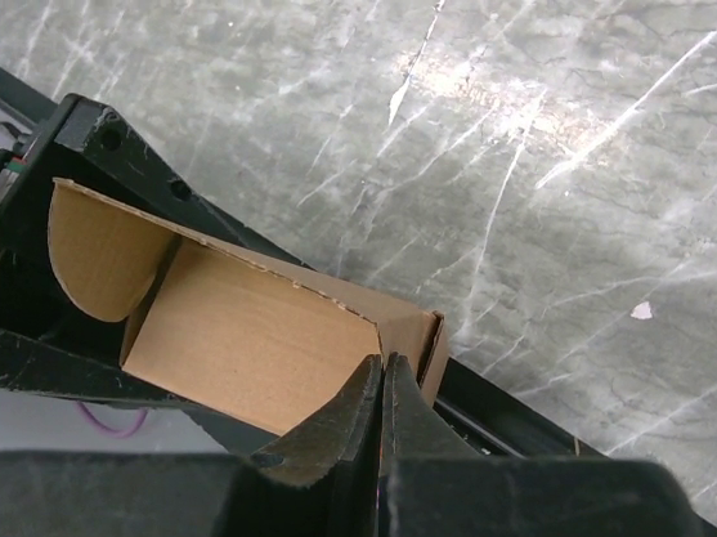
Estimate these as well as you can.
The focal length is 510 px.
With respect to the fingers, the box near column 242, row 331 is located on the left.
